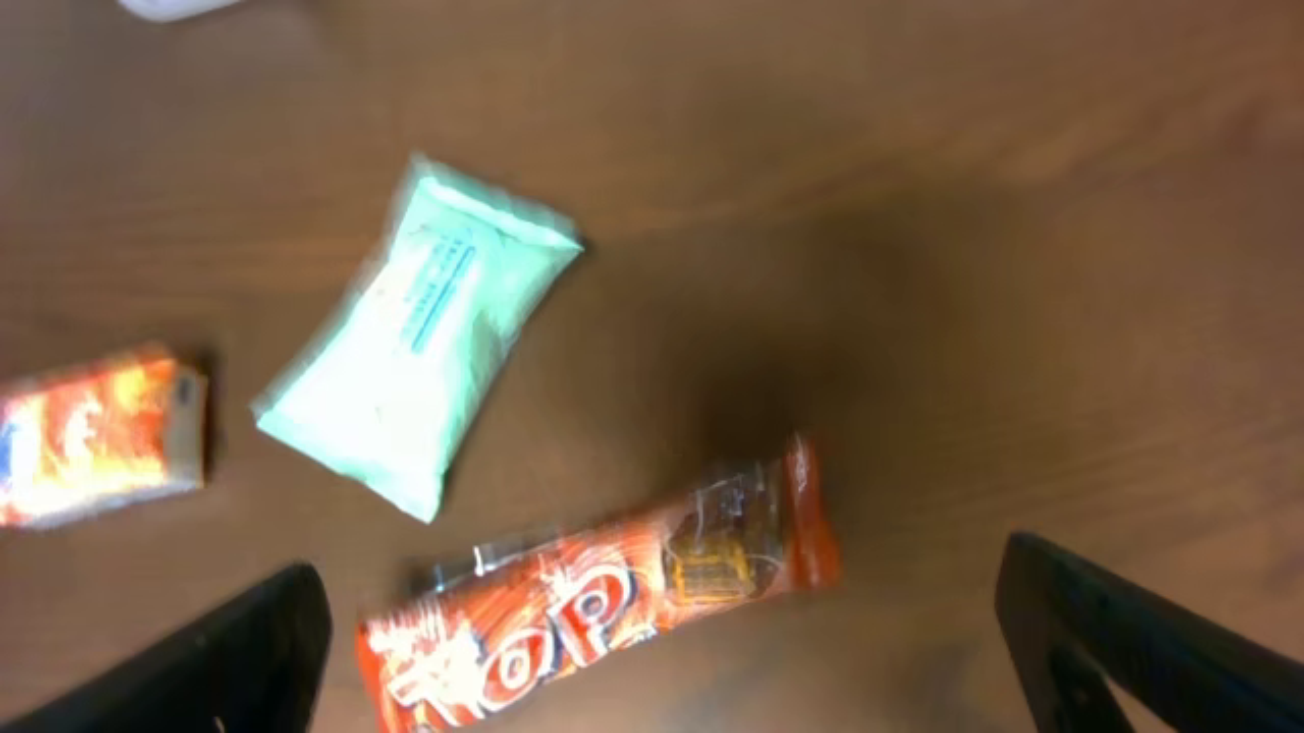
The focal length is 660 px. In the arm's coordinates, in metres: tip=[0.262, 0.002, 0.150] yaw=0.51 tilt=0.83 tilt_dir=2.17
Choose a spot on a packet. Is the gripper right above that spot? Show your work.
Packet: pixel (559, 601)
Going straight down, the gripper lands at: (685, 627)
Error right in the picture ≈ -0.044 m
Error up in the picture ≈ 0.007 m
Picture right, in the arm's axes = (cos(yaw), sin(yaw)) = (cos(0.51), sin(0.51)) = (0.873, 0.488)
Picture up, in the arm's axes = (-sin(yaw), cos(yaw)) = (-0.488, 0.873)
Move = error right × picture right + error up × picture up = -0.044 × (0.873, 0.488) + 0.007 × (-0.488, 0.873) = (-0.042, -0.015) m
Goal = tip + move = (0.262, 0.002) + (-0.042, -0.015) = (0.220, -0.013) m
Distance to move = √((-0.042)² + (-0.015)²) = 0.045 m
Lined up (within 0.02 m)? 0.045 ≥ 0.02, so no
